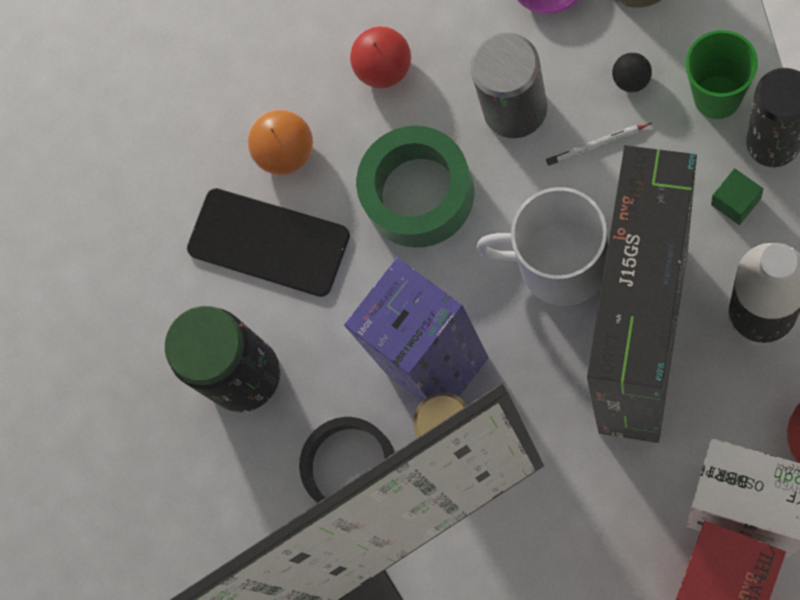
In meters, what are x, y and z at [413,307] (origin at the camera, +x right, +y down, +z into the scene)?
(0.011, 0.006, 1.286)

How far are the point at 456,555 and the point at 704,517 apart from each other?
26.3 cm

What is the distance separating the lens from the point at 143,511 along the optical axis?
4.953ft

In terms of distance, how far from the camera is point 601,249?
4.559ft

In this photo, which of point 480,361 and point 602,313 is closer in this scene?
point 602,313

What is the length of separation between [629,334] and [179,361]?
0.430m

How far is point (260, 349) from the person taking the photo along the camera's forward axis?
1441 millimetres

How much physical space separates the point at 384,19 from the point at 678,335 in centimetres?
45.5

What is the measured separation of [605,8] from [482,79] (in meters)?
0.206

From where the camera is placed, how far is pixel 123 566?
4.920 ft

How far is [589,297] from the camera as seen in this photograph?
1487mm

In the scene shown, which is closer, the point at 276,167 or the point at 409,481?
the point at 409,481

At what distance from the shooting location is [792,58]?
2.436 metres

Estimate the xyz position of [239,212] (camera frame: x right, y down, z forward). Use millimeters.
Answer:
(-165, -90, 1561)

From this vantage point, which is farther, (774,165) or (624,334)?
(774,165)

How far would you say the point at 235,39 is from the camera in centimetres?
161.8

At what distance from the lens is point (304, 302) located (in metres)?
1.535
